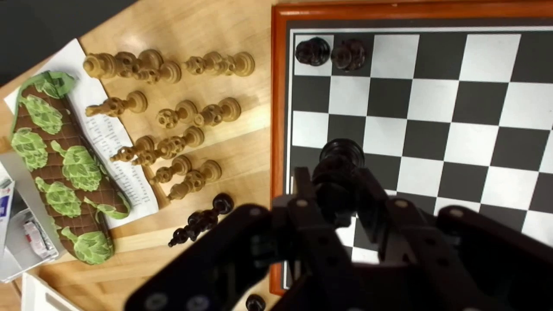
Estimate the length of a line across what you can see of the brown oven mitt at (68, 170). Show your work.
Real span ≈ 30.7 cm
Opposite edges: (28, 79), (107, 259)
Span in pixels = √((107 − 28)² + (259 − 79)²) = 197 px
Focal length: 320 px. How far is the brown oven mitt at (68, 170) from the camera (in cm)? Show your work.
Distance from the camera = focal length × real span / span in pixels = 320 × 30.7 / 197 = 49.9 cm
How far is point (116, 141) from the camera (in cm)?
47.8
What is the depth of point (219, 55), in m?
0.383
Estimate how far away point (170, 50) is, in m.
0.406
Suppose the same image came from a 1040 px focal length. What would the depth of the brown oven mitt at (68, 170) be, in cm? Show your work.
Distance from the camera = focal length × real span / span in pixels = 1040 × 30.7 / 197 = 162.1 cm
